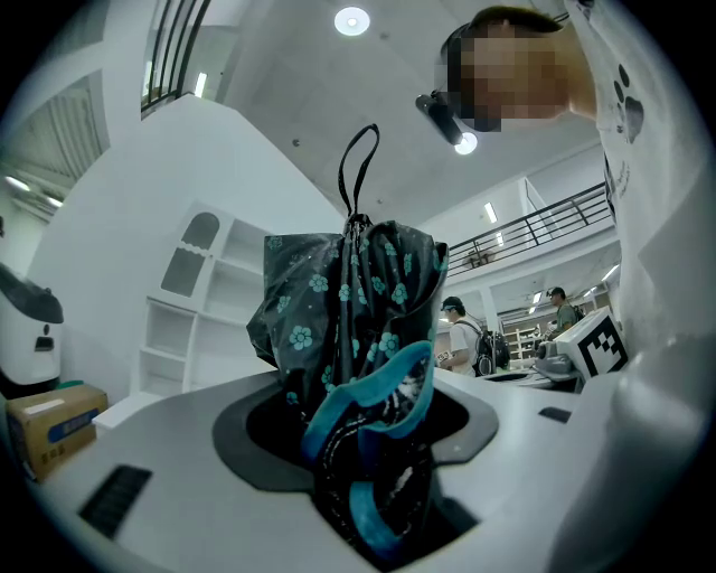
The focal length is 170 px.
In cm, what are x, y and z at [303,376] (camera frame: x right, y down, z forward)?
(-2.8, 4.8, 8.3)

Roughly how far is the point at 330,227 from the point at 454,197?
12.249 feet

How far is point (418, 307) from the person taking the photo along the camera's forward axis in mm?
87

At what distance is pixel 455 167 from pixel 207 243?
4.471 m

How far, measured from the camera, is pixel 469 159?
105.90 inches

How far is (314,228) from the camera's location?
1606 millimetres

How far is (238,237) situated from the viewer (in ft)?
3.582

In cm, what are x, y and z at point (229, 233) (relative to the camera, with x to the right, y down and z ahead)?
(-87.2, -38.0, 97.6)

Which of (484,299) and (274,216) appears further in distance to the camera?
(484,299)

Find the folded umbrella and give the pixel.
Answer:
(349,301)

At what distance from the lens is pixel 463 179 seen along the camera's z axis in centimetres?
314.8

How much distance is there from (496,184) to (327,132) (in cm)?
396.8

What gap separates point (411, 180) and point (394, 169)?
495 millimetres

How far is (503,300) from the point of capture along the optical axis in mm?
2976

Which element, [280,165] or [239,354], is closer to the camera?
[239,354]

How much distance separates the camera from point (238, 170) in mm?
1160

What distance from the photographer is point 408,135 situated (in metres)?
2.586

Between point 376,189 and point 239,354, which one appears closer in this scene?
point 239,354
